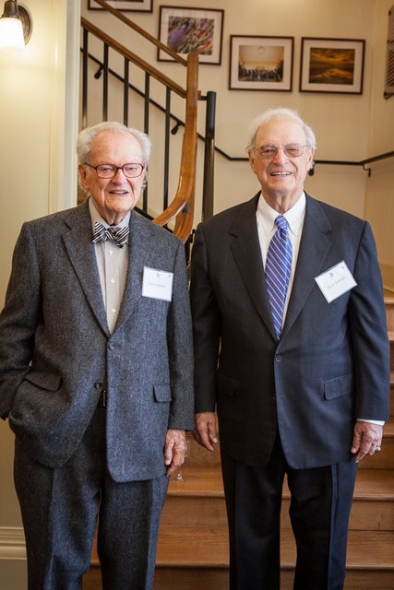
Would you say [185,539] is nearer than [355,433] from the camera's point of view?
No

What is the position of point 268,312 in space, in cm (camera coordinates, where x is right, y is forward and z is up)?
(20, 181, -5)

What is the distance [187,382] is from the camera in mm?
1798

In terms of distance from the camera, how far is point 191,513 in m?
2.78

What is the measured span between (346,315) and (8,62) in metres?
1.47

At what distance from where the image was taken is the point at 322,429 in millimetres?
1863

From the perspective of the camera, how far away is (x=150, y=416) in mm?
1727

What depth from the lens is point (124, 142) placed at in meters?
1.68

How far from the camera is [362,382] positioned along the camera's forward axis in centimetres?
186

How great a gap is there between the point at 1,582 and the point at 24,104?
183cm

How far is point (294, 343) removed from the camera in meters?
1.80

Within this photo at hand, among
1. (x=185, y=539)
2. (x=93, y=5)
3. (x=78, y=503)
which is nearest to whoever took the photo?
(x=78, y=503)

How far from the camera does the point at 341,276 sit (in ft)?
6.02

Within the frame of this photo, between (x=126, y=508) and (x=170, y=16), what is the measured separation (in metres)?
4.46

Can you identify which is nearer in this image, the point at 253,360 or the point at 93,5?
the point at 253,360

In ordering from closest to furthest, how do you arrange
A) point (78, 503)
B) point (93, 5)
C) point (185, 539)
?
1. point (78, 503)
2. point (185, 539)
3. point (93, 5)

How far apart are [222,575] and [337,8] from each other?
4.38m

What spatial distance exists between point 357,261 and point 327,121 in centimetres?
373

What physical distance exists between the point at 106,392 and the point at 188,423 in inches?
10.3

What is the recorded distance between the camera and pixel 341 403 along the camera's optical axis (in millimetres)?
1886

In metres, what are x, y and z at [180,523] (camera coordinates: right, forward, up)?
(-0.07, 2.79, -0.97)

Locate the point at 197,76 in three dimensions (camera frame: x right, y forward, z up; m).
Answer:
(0.00, 3.68, 1.22)

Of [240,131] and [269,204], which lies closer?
[269,204]
